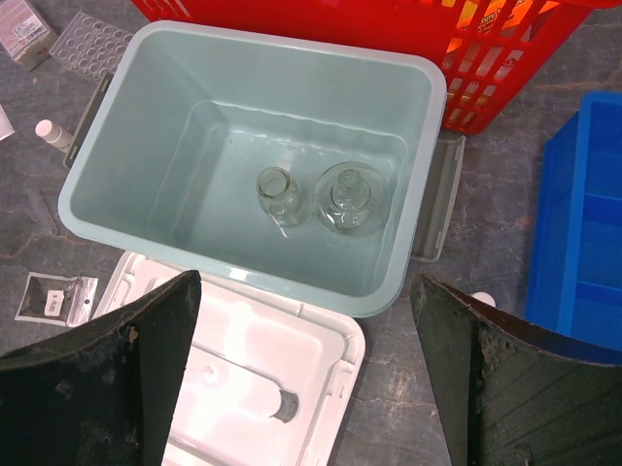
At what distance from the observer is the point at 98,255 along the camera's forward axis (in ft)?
1.519

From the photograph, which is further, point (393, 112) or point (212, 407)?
point (212, 407)

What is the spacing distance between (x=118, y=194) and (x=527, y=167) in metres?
0.430

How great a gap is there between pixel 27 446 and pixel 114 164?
337mm

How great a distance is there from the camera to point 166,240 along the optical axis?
436 mm

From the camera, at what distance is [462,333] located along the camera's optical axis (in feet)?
0.334

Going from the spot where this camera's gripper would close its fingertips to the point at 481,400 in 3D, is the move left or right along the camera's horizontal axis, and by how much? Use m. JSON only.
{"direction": "right", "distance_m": 0.044}

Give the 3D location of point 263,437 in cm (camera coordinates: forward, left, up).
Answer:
(38.1, 4.6, -20.5)

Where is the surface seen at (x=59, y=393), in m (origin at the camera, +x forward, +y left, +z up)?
(0.066, 0.044, -0.028)

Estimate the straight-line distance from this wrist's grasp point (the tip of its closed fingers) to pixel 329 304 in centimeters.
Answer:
12.1

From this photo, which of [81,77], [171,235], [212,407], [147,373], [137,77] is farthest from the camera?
[81,77]

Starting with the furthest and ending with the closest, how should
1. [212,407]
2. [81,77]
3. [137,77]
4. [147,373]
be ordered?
[81,77]
[212,407]
[137,77]
[147,373]

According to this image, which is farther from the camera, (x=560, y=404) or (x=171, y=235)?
(x=171, y=235)

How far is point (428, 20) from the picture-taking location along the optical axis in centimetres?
28.3

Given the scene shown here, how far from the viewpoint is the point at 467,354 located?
9.8 centimetres

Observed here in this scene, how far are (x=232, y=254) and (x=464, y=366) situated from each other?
35.9 cm

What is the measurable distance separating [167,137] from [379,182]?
0.772 feet

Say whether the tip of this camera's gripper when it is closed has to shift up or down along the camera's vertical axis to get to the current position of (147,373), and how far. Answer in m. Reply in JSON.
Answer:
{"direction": "down", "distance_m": 0.020}

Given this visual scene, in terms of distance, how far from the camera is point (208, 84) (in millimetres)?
416

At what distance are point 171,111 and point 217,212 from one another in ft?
0.399

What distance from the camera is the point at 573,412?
60mm

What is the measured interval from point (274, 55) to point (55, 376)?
0.333 metres

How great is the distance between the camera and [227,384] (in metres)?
0.398

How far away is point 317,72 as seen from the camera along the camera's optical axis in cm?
34.5

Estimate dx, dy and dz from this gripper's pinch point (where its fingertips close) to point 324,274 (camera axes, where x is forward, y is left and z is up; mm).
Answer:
(265, -18, -26)

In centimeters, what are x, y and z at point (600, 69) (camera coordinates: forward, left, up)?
(43.6, -33.6, 19.1)

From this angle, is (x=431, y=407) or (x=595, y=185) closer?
(x=431, y=407)
